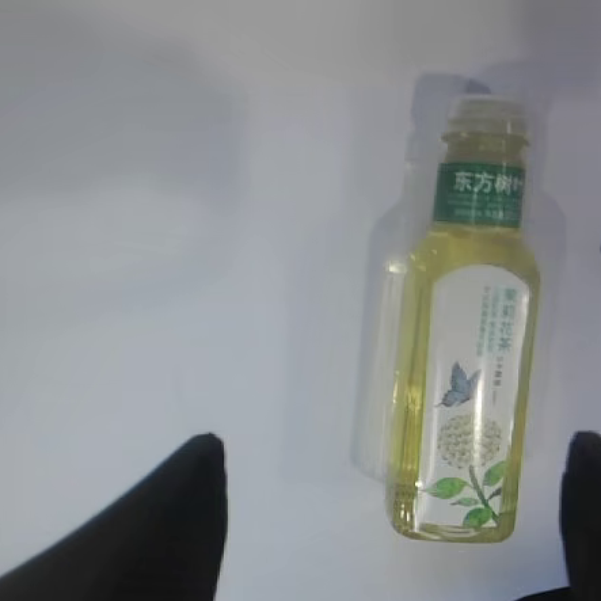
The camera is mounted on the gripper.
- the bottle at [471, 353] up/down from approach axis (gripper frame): 5.1 centimetres down
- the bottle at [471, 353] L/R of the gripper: Right
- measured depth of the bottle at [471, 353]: 28.9 centimetres
